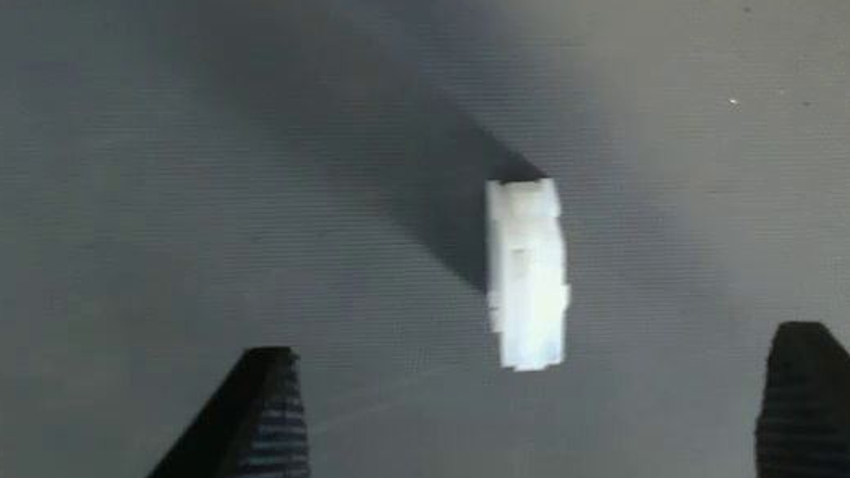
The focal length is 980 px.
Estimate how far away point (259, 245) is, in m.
0.180
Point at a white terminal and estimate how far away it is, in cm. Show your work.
Pixel: (527, 294)
Endpoints: (526, 182), (529, 370)
Span in pixels = sqrt((529 - 526)^2 + (370 - 182)^2) = 188 px
Physical span: about 3.1 cm
Depth = focal length * physical span / span in pixels = 980 * 3.1 / 188 = 16.2 cm
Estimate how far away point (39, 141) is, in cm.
17.1
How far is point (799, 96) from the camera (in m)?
0.175
